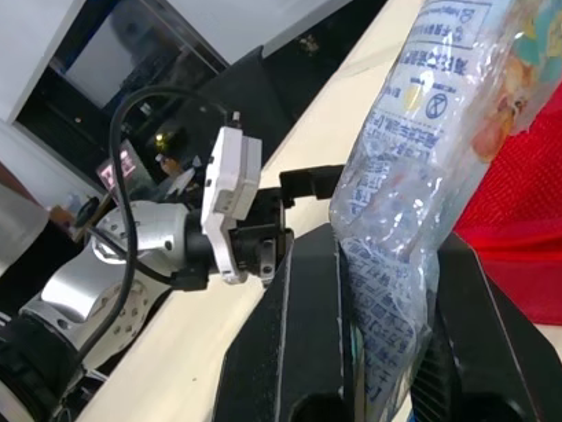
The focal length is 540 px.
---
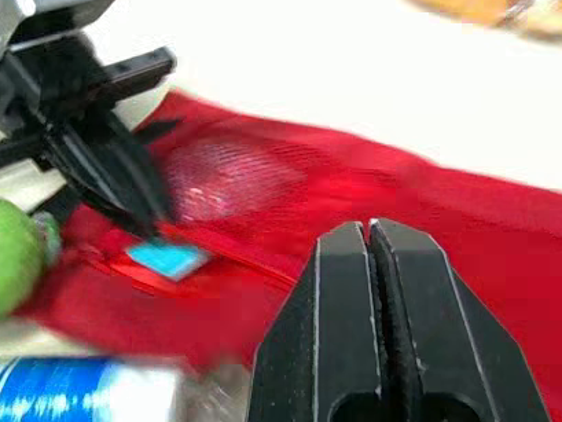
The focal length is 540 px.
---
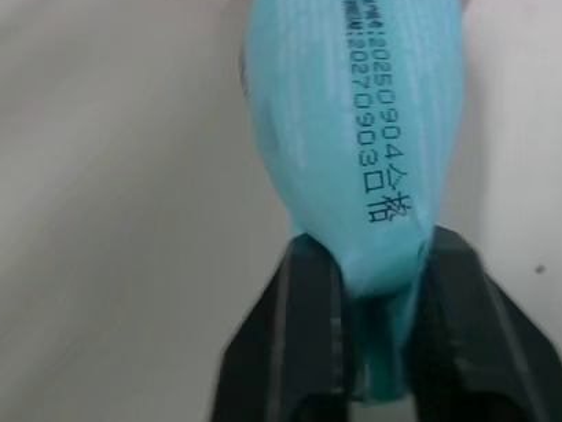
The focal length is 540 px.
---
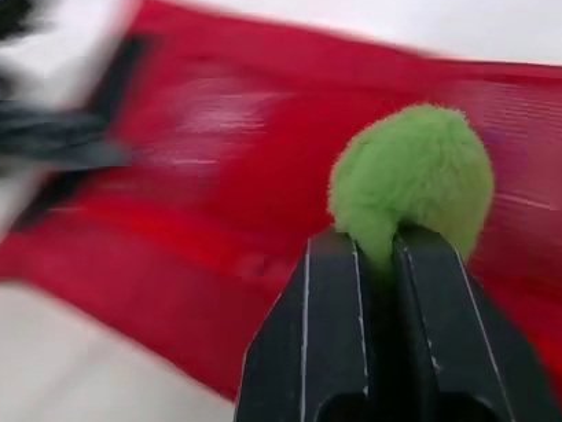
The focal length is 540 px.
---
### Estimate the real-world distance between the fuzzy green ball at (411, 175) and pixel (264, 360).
approximately 4.0 cm

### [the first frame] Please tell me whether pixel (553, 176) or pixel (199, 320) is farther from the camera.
pixel (199, 320)

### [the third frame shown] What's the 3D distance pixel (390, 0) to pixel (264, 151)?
approximately 3.8 cm

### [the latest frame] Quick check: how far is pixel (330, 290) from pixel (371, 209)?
approximately 2.2 cm

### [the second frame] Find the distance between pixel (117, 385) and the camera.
approximately 16.6 cm

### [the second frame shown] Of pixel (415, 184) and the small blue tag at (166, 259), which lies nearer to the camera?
the small blue tag at (166, 259)

